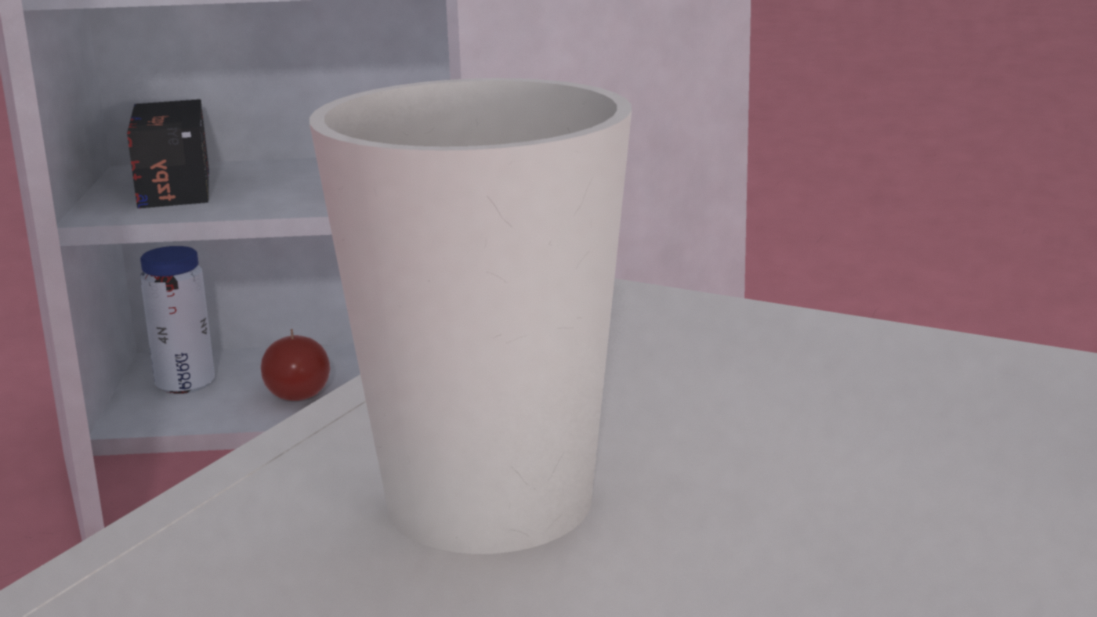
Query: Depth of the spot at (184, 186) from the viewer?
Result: 133.2 cm
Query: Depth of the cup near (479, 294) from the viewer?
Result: 27.8 cm
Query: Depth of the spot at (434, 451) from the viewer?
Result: 29.7 cm
